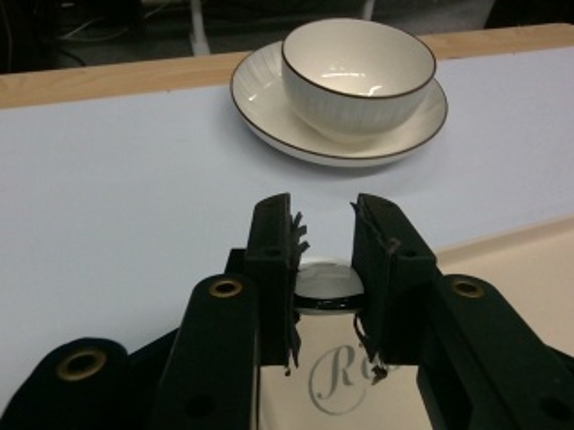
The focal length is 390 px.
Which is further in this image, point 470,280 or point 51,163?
point 51,163

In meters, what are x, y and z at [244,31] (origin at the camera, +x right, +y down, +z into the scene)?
(-0.197, -0.859, 1.814)

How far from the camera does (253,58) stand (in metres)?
0.356

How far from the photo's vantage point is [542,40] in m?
0.526

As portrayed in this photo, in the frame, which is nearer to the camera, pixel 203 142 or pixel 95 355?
pixel 95 355

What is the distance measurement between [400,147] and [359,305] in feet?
0.769

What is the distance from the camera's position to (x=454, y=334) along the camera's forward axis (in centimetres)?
6.4

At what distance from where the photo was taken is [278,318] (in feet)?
0.263

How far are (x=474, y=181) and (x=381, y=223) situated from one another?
0.834 ft

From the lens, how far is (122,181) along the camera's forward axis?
0.949ft

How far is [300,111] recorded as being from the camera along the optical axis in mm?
290

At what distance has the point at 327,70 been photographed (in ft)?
1.084

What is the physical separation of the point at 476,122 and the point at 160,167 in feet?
0.938

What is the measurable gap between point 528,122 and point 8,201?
44.3 centimetres

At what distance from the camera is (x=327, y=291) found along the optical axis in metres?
0.094

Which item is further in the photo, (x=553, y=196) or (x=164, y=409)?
(x=553, y=196)

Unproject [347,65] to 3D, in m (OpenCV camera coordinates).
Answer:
(0.051, -0.128, 0.332)
